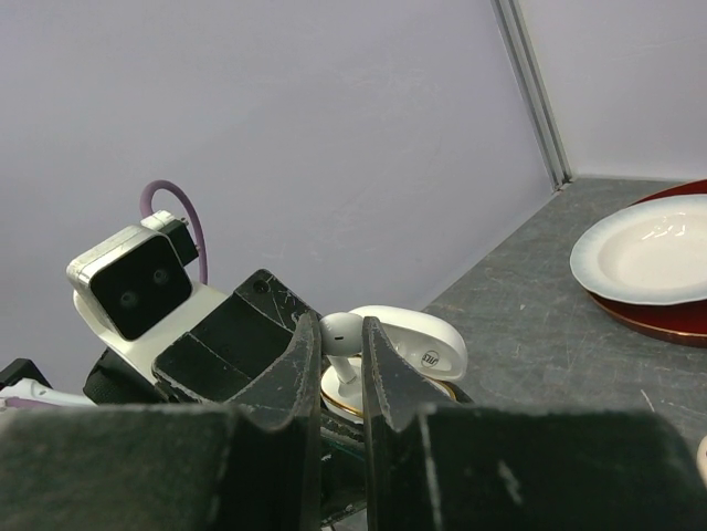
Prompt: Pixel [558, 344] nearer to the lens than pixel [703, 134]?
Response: Yes

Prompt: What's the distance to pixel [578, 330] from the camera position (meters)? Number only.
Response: 0.532

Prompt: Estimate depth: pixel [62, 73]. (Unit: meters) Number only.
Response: 0.511

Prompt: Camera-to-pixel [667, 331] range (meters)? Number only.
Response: 0.441

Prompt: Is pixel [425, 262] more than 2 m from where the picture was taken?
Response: No

